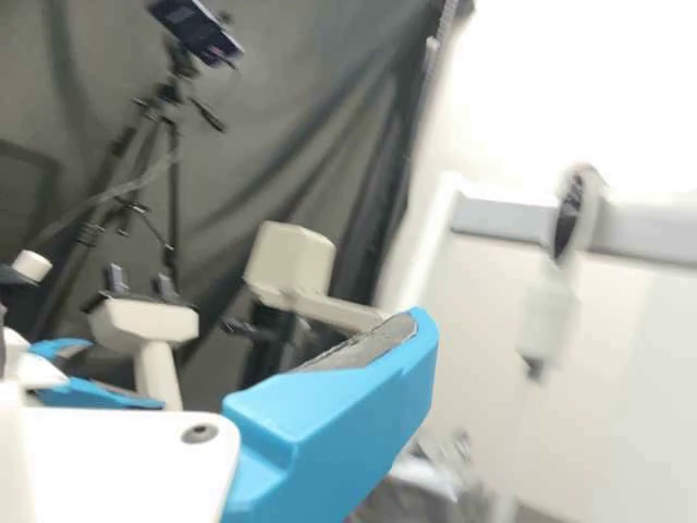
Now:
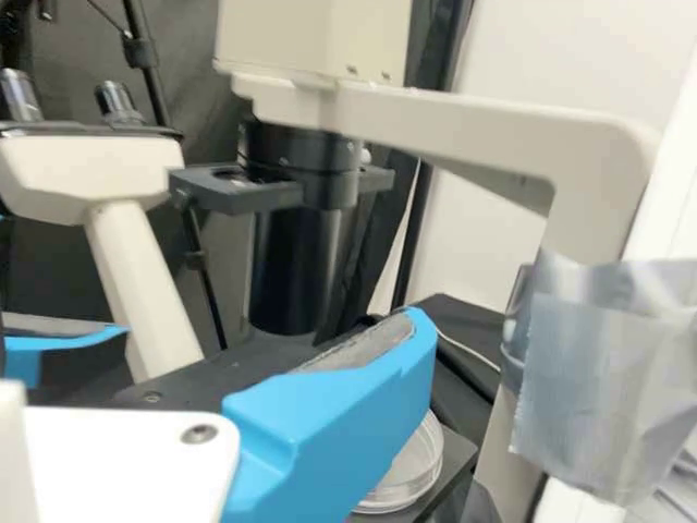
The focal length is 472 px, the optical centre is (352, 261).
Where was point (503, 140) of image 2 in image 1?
[351, 317]
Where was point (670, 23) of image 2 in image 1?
[511, 271]
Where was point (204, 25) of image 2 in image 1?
[210, 240]
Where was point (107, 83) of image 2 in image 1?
[162, 276]
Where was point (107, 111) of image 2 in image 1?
[158, 291]
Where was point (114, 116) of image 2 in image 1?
[164, 294]
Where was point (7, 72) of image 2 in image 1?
[114, 266]
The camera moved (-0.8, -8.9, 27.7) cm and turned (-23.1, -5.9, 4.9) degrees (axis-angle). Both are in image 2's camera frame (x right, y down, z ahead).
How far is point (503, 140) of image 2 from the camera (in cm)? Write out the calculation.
In image 1: (351, 317)
Lens distortion: small
With the camera's turn undone = (351, 317) rotated by (23.1, 5.9, -4.9) degrees = (398, 120)
Shift in x = 398 - 503 = -105 px
Pixels from centre = 398 - 352 = 46 px
Depth = (focal length × move right - pixels from centre × move ahead) / shift = (472 × (-0.8) - 46 × 27.7) / (-105) = (-377.6 - 1274.2) / (-105) = -1651.8 / (-105) = 15.7 cm
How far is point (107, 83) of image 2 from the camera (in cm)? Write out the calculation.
In image 1: (162, 276)
Lens distortion: small
With the camera's turn undone = (162, 276) rotated by (23.1, 5.9, -4.9) degrees = (200, 96)
Shift in x = 200 - 107 = 93 px
Pixels from centre = 200 - 352 = -152 px
Depth = (focal length × move right - pixels from centre × move ahead) / shift = (472 × (-0.8) - (-152) × 27.7) / 93 = (-377.6 - (-4210.4)) / 93 = 3832.8 / 93 = 41.2 cm
